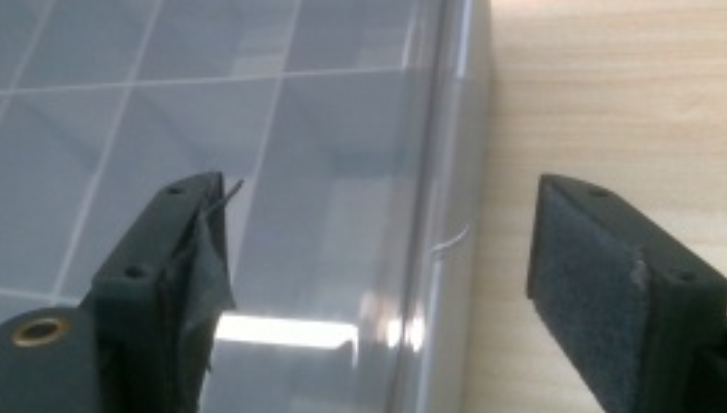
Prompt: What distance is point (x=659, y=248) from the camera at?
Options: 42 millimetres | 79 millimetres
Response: 79 millimetres

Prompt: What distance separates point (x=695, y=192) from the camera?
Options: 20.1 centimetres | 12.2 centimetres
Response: 20.1 centimetres

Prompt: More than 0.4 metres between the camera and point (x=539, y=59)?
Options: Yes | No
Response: No

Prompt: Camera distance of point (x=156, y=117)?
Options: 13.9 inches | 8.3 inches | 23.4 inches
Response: 8.3 inches

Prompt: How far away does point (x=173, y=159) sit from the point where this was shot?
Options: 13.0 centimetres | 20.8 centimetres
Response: 20.8 centimetres

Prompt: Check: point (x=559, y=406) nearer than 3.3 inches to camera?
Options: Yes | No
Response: No

